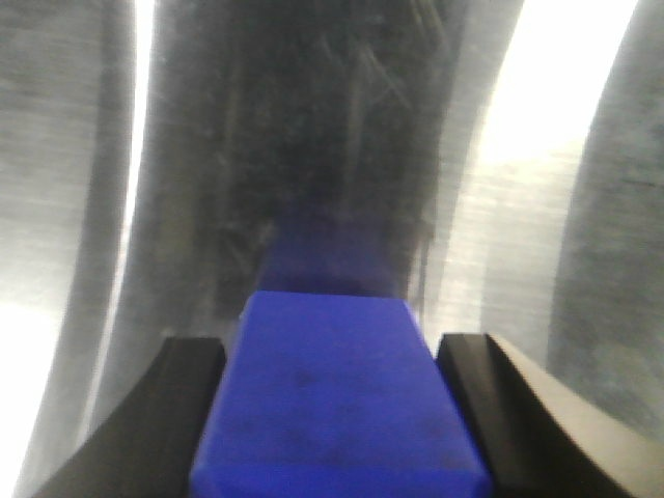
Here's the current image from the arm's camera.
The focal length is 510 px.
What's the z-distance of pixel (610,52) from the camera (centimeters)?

14.9 cm

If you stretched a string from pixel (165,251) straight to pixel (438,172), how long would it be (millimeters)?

83 mm

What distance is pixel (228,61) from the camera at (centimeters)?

14.0 cm

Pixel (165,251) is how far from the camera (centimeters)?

14.9 cm

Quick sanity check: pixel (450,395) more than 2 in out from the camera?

Yes

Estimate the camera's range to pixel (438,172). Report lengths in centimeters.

15.1 cm

